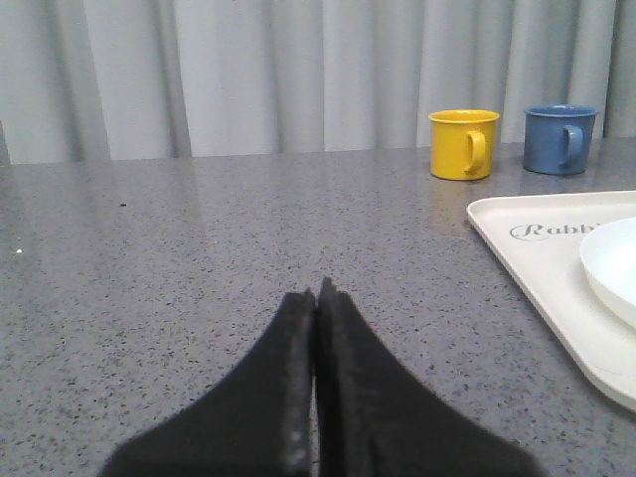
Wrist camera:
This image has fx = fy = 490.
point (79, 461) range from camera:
20.5 centimeters.
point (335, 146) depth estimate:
70.9 centimeters.
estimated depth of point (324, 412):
9.5 centimeters.
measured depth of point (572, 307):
29.0 centimeters.
